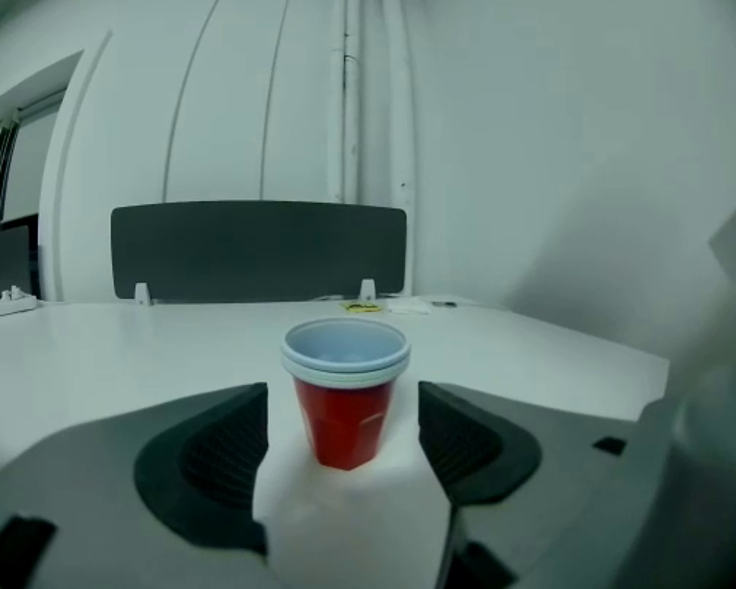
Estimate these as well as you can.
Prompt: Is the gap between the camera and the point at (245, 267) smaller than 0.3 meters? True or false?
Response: false

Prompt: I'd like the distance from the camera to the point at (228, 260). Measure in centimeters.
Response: roughly 47.3 centimeters

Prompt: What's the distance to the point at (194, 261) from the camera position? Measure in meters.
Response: roughly 0.443 meters

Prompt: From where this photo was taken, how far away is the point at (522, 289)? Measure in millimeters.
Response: roughly 571 millimeters

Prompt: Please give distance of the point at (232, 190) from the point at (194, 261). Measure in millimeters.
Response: roughly 252 millimeters

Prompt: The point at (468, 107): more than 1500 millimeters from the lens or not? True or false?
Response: false

